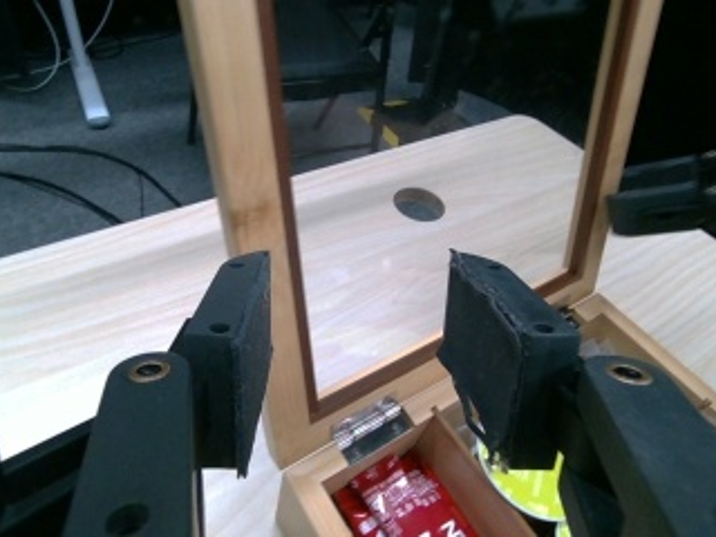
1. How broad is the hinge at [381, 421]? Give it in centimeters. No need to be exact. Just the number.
2
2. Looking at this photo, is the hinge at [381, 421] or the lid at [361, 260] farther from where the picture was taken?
hinge
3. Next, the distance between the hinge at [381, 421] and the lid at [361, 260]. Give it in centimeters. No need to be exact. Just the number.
8
